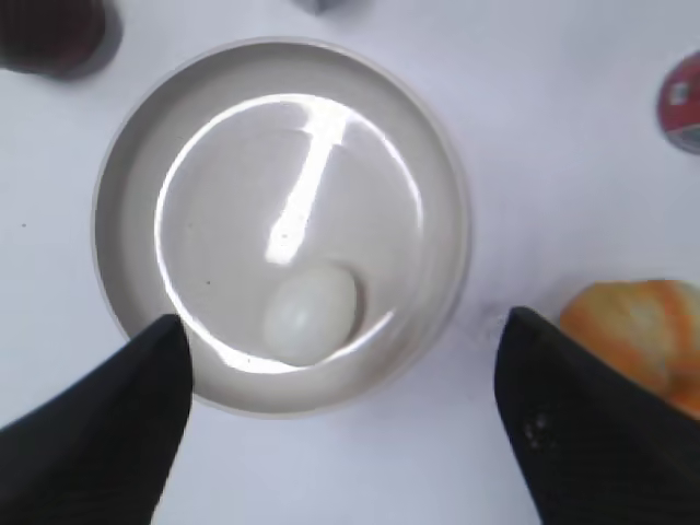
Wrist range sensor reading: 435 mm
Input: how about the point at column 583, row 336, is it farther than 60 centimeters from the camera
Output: no
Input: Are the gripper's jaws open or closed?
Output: Open
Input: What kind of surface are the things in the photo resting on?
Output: They are resting on a plain, whitish flat surface.
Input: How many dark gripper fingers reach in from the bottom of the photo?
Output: Two
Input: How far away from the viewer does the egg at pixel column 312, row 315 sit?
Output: about 28.2 centimeters
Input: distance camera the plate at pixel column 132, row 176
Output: about 32.8 centimeters
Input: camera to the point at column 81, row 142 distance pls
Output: about 34.9 centimeters
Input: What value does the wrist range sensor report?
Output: 435 mm
